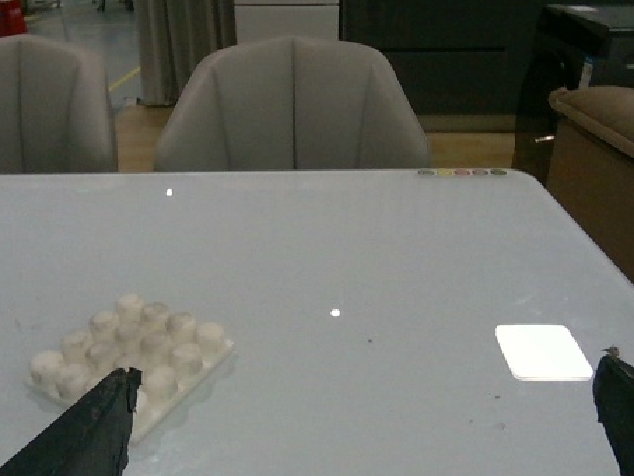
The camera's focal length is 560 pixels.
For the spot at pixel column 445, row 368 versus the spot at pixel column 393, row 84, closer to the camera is the spot at pixel column 445, row 368.
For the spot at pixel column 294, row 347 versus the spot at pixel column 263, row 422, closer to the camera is the spot at pixel column 263, row 422.
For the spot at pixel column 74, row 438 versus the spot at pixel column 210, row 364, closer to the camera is the spot at pixel column 74, row 438.
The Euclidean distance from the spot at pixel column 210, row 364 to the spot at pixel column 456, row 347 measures 0.226 m.
